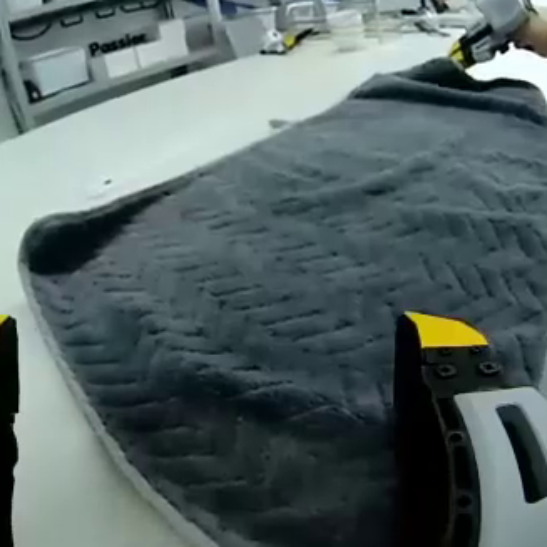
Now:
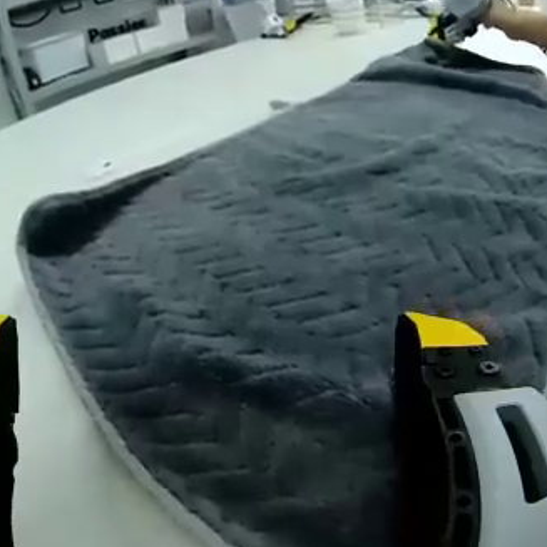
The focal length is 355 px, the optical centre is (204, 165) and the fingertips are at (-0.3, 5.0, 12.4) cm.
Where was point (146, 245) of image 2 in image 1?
[146, 263]
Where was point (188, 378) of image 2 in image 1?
[187, 394]
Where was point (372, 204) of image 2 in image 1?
[368, 224]
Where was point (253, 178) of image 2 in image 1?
[252, 196]
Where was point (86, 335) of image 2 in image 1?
[87, 351]
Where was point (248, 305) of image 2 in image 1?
[245, 323]
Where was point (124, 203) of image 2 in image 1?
[125, 222]
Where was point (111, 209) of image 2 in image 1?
[112, 228]
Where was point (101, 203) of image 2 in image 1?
[101, 222]
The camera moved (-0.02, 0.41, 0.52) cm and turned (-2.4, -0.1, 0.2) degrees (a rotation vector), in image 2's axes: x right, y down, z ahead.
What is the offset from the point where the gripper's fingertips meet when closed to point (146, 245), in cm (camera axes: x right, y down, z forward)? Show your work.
Same point in image 1: (146, 263)
Lens distortion: small
With the camera's turn undone = (146, 263) rotated by (2.4, 0.1, -0.2) degrees = (148, 247)
Disparity in x = 148 - 146 = 2 px, too small to triangulate
Depth ~ 23.9 cm
Right of the camera = (x - centre x) * depth / focal length = (146 - 204) * 23.9 / 355 = -3.9 cm
Down from the camera = (y - centre y) * depth / focal length = (245 - 165) * 23.9 / 355 = 5.4 cm
From the fingertips = (right, down, depth) - fingertips = (-3.9, 5.4, 23.9) - (-0.3, 5.0, 12.4) = (-3.6, 0.4, 11.5) cm
Is that point where the fingertips would close? no
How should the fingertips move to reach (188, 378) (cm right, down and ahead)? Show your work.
Same point in image 1: (187, 394)
Lens distortion: too large to triangulate
Depth ~ 13.7 cm
Right of the camera ~ -0.7 cm
Down from the camera ~ 9.5 cm
From the fingertips = (right, down, depth) - fingertips = (-0.7, 9.5, 13.7) - (-0.3, 5.0, 12.4) = (-0.4, 4.5, 1.3) cm
Is that point where the fingertips would close? no
